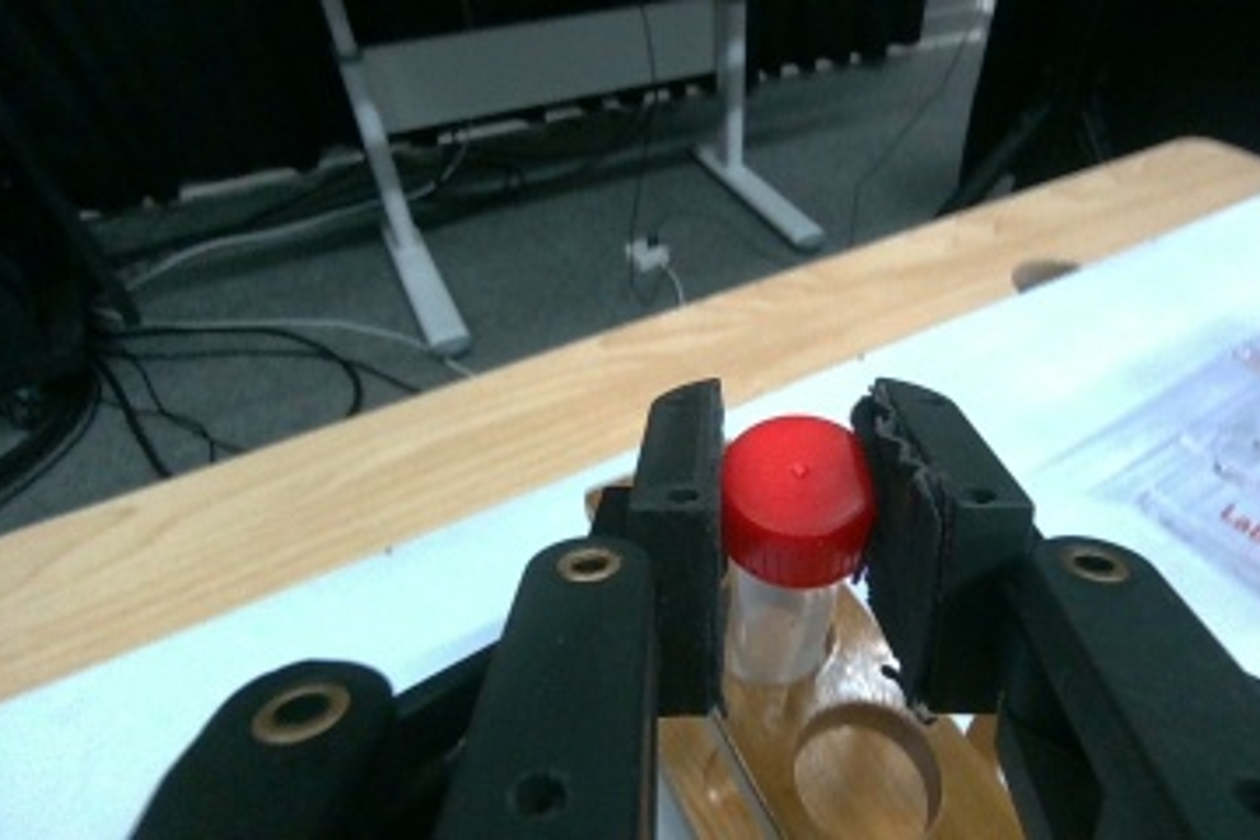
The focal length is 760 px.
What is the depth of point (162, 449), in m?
1.154
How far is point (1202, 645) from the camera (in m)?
0.059
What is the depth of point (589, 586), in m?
0.067
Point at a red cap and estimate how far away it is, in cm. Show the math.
Position in the image: (799, 488)
Endpoints: (798, 418), (798, 586)
Span in pixels = 586 - 418 = 168 px
True span ≈ 2.0 cm
Depth = focal length · true span / span in pixels = 760 · 2.0 / 168 = 9.0 cm
